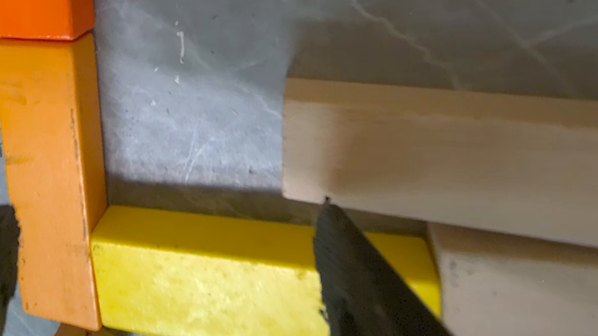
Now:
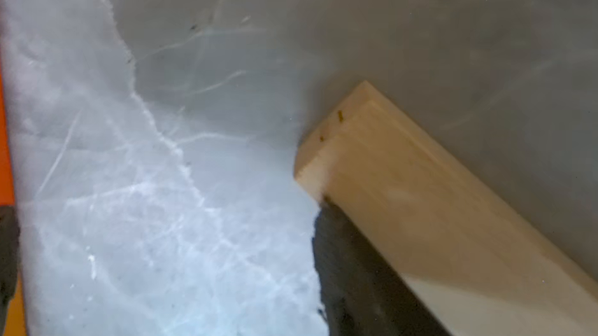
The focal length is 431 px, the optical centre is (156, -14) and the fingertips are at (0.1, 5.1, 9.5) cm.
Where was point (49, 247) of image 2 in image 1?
[131, 28]
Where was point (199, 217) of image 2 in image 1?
out of view
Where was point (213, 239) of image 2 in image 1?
out of view
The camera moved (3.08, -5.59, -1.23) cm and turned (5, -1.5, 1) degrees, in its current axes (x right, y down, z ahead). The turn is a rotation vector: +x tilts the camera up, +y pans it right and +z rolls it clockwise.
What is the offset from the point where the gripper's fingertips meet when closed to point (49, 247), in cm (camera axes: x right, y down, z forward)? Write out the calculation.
Same point in image 1: (131, 28)
Lens distortion: small, but non-square pixels can throw off triangulation
Estimated depth: about 13.9 cm
Right of the camera: about -3.5 cm
Down from the camera: about 7.9 cm
Offset = (right, down, depth) - fingertips = (-3.5, 7.9, 13.9) - (0.1, 5.1, 9.5) = (-3.6, 2.8, 4.4) cm
Would the fingertips close on that exact spot? no
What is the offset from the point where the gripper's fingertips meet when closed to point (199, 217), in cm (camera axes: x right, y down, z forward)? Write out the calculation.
Same point in image 1: out of view, so can't triangulate
Estimated depth: about 12.0 cm
Right of the camera: about 1.2 cm
Down from the camera: about 6.0 cm
Offset = (right, down, depth) - fingertips = (1.2, 6.0, 12.0) - (0.1, 5.1, 9.5) = (1.1, 0.9, 2.5) cm
Would the fingertips close on that exact spot? no
